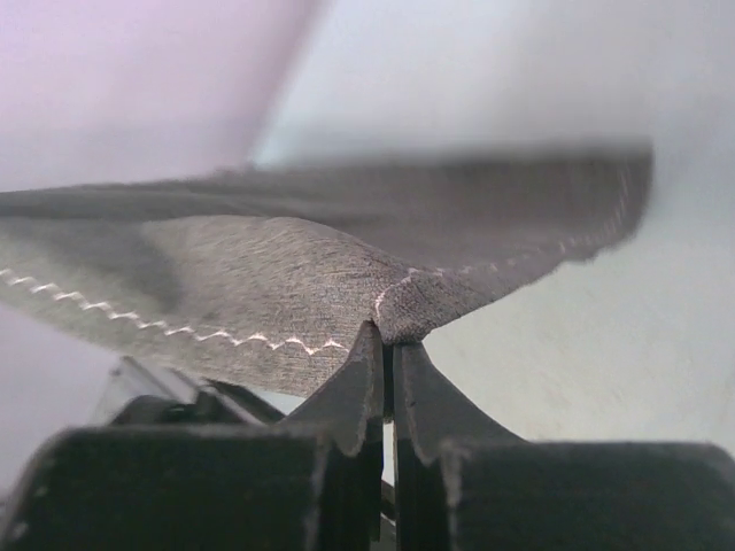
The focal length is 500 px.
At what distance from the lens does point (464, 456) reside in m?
0.033

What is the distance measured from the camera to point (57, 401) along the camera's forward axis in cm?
75.1

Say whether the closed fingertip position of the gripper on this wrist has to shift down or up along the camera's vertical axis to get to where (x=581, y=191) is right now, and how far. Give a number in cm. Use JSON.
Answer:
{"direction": "up", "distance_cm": 9.9}

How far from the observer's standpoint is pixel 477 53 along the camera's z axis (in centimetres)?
59.5

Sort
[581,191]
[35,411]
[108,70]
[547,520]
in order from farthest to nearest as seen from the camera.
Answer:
[35,411], [108,70], [581,191], [547,520]

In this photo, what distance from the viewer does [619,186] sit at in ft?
1.480

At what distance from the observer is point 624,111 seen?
1.544 ft

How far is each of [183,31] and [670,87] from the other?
650mm

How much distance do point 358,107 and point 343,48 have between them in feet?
0.400

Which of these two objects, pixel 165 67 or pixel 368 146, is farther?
pixel 165 67

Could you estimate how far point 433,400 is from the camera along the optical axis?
0.285 ft

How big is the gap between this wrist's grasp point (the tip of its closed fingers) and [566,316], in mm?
344

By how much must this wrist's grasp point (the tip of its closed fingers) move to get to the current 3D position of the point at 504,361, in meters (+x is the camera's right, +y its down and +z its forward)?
(0.124, 0.064, 0.314)

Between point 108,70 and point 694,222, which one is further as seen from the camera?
point 108,70

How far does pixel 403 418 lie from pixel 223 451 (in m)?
0.051

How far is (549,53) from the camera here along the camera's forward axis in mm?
537

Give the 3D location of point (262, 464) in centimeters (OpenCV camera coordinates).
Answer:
(-0.7, 1.2, 3.2)

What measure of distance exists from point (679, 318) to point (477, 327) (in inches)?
6.98

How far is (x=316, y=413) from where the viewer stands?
0.268ft

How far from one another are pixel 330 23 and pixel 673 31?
0.498 metres

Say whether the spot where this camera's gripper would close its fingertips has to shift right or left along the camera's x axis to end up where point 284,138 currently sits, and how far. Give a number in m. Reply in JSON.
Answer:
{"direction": "left", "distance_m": 0.130}

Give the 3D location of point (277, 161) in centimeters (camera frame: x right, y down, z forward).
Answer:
(-13.2, -16.9, 74.2)

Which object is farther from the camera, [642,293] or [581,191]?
[581,191]

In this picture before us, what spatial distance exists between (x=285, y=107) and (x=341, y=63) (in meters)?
0.111

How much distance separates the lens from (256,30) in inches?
32.27

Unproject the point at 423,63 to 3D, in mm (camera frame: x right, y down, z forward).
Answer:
(73, -275, 639)

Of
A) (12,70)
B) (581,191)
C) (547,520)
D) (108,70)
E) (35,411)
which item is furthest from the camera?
(35,411)
